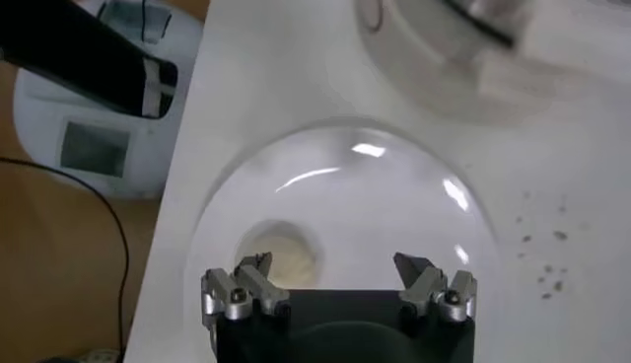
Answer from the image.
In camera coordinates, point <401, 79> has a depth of 15.0 in.
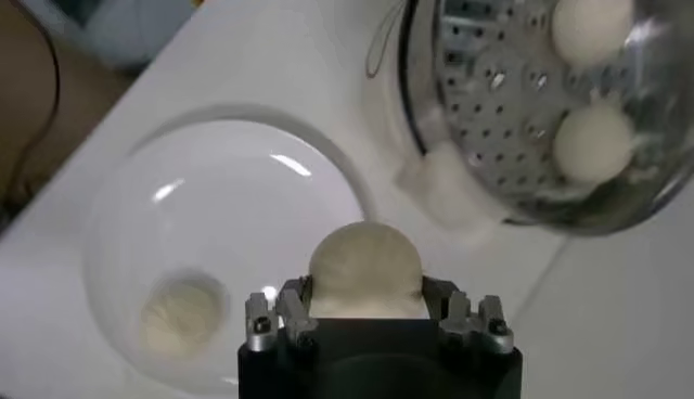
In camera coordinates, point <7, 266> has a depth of 14.6 in.
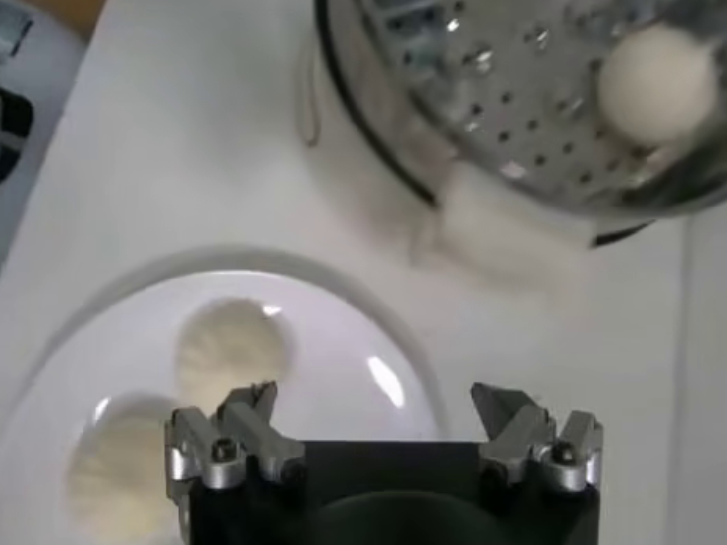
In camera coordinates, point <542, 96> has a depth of 13.5 in.
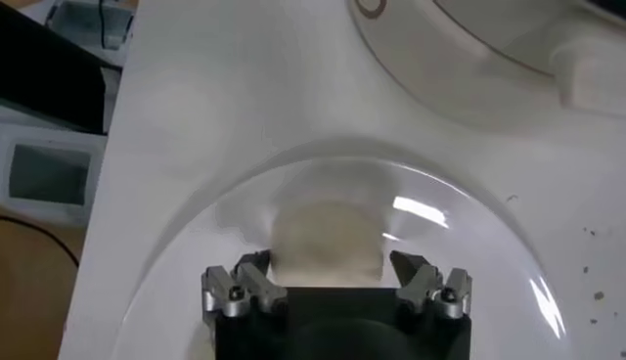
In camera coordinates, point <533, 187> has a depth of 10.6 in.
